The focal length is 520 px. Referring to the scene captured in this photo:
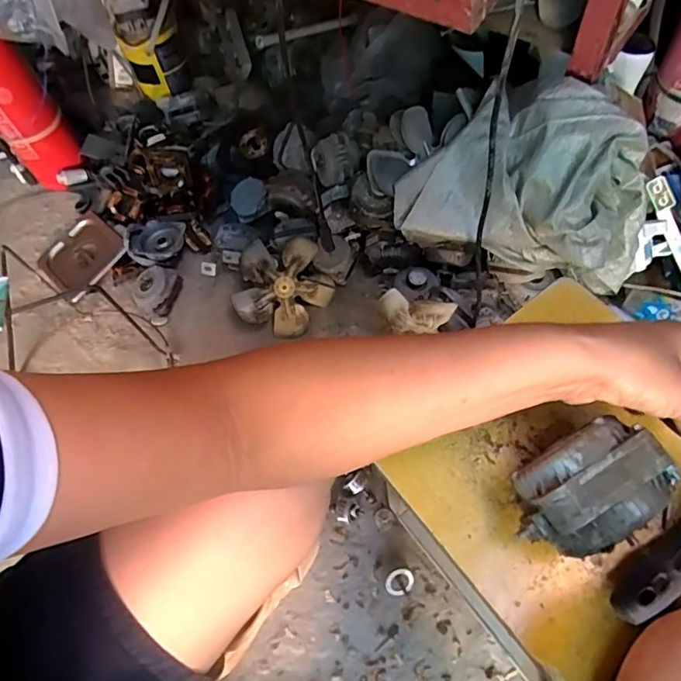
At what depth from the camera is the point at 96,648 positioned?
1.079ft

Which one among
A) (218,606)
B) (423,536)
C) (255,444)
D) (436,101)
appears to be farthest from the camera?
(436,101)

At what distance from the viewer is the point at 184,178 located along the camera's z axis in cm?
99.6

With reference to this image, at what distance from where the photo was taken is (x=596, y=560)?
0.361 m

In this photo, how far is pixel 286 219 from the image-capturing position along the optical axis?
3.170 ft

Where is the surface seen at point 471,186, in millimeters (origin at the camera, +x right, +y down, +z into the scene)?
(192, -225, 753)

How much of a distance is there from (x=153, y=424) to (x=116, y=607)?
0.581ft

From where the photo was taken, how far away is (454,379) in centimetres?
29.6

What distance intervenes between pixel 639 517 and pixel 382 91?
3.256ft

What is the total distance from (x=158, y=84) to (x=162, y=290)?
561 millimetres

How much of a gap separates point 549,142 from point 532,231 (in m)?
0.125

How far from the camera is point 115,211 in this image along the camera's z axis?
1066 millimetres

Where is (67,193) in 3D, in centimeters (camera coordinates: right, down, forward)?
(-60.5, -32.6, 114.5)

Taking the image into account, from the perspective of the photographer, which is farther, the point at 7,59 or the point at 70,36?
the point at 70,36

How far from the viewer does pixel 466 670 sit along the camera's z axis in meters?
0.698

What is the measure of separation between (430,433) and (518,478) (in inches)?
3.02

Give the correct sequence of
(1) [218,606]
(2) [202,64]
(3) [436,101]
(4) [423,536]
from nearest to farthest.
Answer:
1. (1) [218,606]
2. (4) [423,536]
3. (3) [436,101]
4. (2) [202,64]

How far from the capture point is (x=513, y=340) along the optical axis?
299 millimetres

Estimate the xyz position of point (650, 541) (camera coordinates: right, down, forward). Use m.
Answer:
(0.218, 0.142, 0.363)

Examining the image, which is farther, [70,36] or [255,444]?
[70,36]

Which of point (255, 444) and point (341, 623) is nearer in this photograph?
point (255, 444)

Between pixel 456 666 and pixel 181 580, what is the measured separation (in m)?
0.528

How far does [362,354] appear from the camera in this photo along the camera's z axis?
0.297 meters
